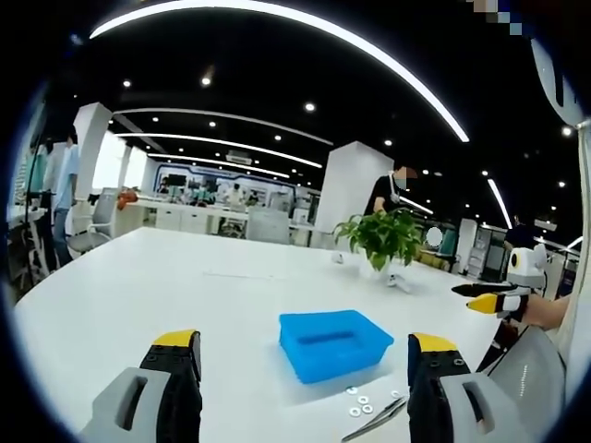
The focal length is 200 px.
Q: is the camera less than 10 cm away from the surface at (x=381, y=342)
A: No.
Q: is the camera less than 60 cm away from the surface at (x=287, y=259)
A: No.
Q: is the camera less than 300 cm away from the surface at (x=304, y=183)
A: No.
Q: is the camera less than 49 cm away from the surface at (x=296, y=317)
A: Yes.
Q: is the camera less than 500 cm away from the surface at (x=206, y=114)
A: Yes.
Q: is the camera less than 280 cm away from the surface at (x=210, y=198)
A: No.
